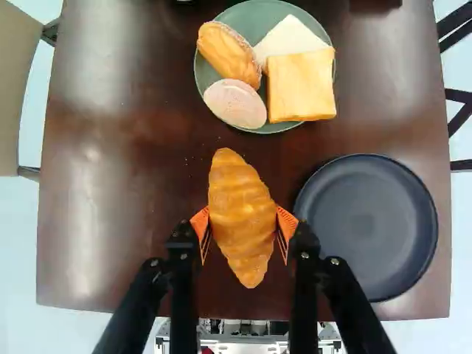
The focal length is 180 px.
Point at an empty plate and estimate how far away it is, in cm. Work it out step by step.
Pixel: (367, 225)
Endpoints: (319, 169), (426, 269)
Size in the image = sqrt((426 - 319)**2 + (269 - 169)**2) = 146 px
Real size ~ 25.7 cm
Depth = focal length * real size / size in the image = 180 * 25.7 / 146 = 31.7 cm
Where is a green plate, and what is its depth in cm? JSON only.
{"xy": [259, 22], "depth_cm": 33.3}
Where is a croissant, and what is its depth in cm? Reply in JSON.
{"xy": [242, 214], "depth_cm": 15.2}
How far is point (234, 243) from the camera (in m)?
0.16
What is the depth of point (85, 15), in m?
0.35
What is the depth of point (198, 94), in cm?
34.0
